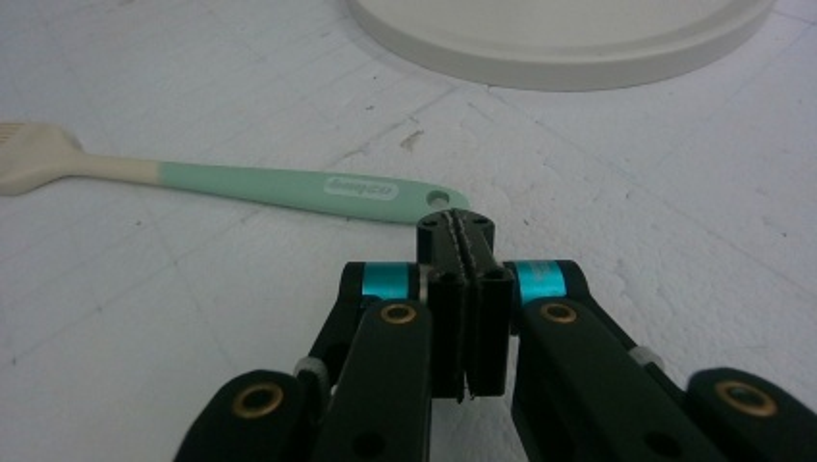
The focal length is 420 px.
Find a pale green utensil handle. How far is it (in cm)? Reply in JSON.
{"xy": [372, 197], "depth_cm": 13.2}
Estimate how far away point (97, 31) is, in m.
0.22
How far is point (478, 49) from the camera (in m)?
0.16
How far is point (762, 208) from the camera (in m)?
0.13
